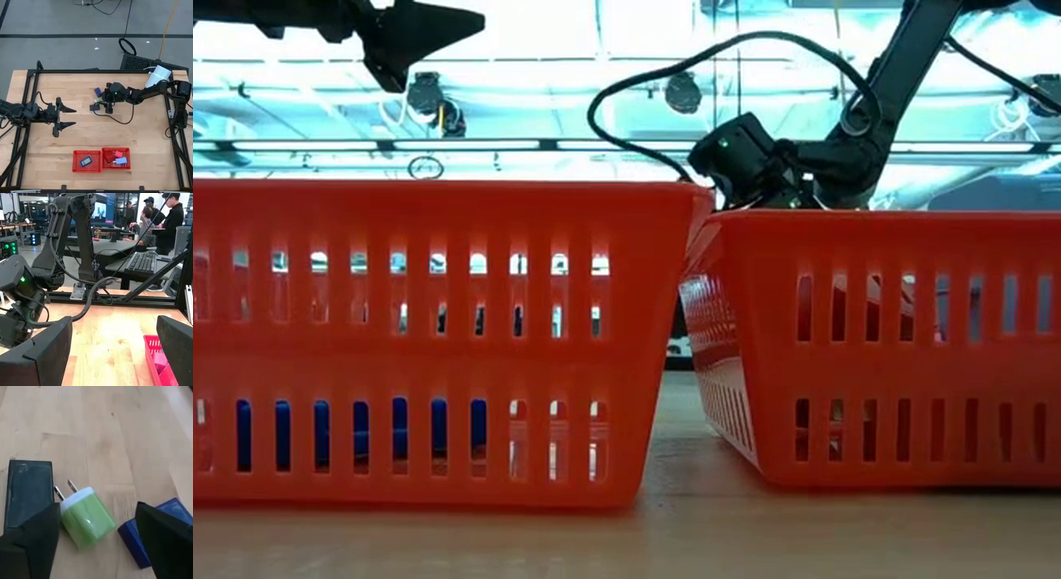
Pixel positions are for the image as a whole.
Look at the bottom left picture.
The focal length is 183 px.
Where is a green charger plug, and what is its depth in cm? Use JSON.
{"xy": [87, 516], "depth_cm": 12.8}
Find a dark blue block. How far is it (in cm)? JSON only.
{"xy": [176, 509], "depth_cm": 15.1}
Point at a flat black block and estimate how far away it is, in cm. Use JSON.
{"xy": [29, 493], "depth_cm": 13.3}
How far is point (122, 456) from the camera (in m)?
0.197
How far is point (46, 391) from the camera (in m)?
0.232
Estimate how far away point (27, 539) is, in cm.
6.3
